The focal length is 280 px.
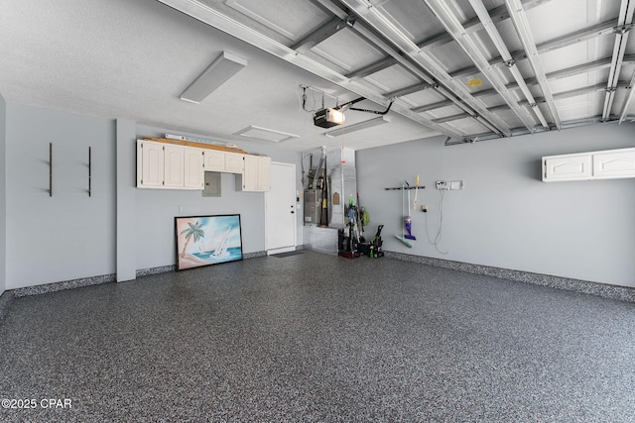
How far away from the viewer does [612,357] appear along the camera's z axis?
2.39m

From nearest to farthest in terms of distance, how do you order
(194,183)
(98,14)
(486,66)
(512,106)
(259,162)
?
(98,14)
(486,66)
(512,106)
(194,183)
(259,162)

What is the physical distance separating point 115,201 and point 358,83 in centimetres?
445

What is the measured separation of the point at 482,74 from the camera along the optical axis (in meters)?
2.59

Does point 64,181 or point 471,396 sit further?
point 64,181

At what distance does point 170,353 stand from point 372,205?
5.38 meters

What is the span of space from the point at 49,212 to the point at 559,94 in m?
7.00

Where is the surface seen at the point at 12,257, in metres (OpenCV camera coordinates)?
(-4.31, 0.64, 3.94)

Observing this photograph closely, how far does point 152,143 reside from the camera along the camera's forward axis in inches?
190

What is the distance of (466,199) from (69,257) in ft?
22.5

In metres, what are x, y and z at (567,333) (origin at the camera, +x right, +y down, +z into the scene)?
(2.53, 1.24, 2.83)

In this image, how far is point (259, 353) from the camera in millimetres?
2463

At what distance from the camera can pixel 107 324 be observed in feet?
10.0

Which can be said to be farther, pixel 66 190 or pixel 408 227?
pixel 408 227

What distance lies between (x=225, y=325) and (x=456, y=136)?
15.6 ft

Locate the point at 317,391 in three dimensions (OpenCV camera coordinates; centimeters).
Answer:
(0, 126, 196)

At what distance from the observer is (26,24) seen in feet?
6.95

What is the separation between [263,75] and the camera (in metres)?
3.01

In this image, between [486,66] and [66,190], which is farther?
[66,190]

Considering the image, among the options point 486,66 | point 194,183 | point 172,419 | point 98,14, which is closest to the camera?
point 172,419

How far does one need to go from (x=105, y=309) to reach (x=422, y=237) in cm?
554

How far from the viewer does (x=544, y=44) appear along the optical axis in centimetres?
220

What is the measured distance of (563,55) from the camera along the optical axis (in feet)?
7.86
